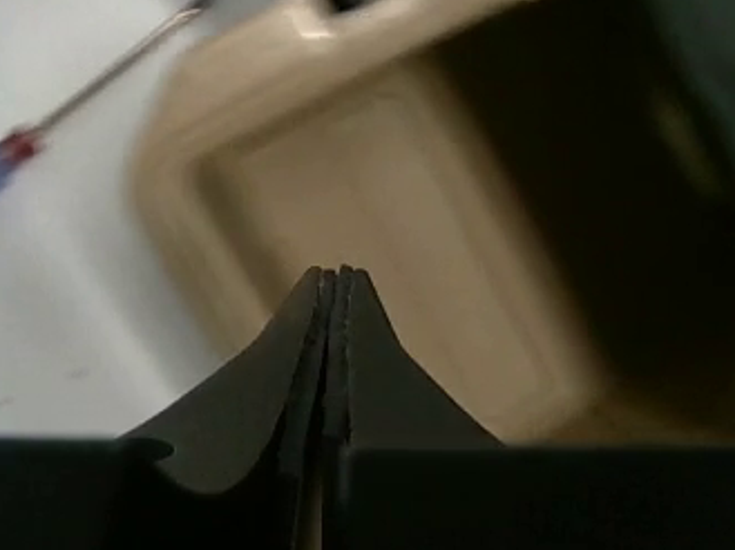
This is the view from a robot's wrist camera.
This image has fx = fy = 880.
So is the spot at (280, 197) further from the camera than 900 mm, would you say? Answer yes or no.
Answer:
no
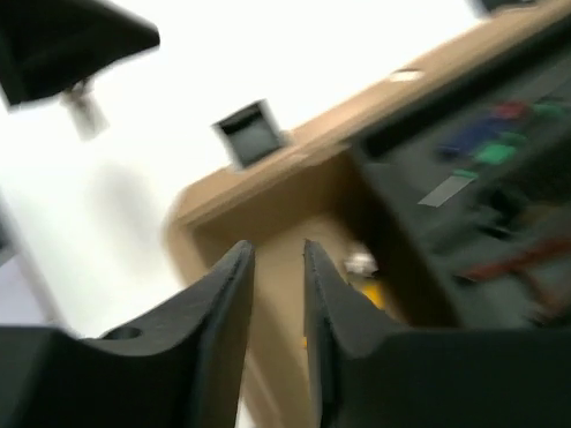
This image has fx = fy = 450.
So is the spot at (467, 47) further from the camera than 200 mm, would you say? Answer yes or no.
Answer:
yes
